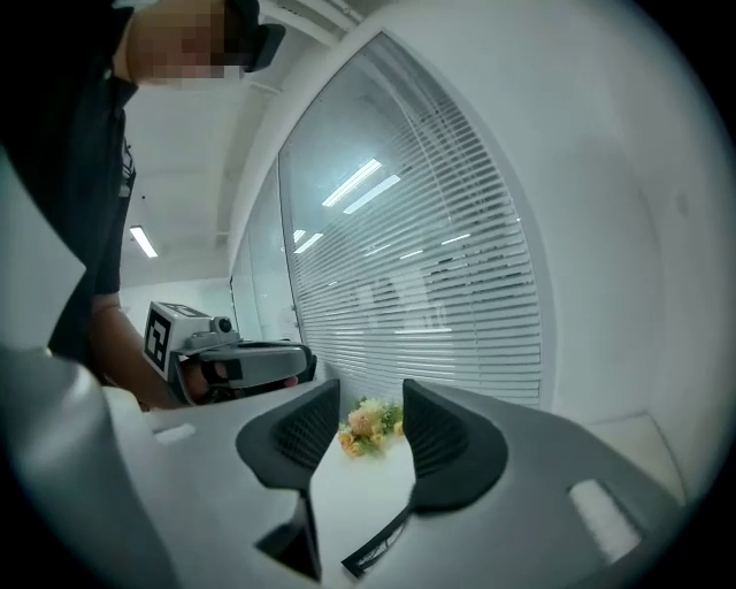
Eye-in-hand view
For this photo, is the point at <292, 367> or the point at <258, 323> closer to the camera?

The point at <292, 367>.

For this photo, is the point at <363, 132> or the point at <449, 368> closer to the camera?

The point at <449, 368>.

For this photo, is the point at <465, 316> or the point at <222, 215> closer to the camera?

The point at <465, 316>.

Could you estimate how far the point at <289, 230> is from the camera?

41.6 inches.

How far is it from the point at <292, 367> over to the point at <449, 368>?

17.9 inches.

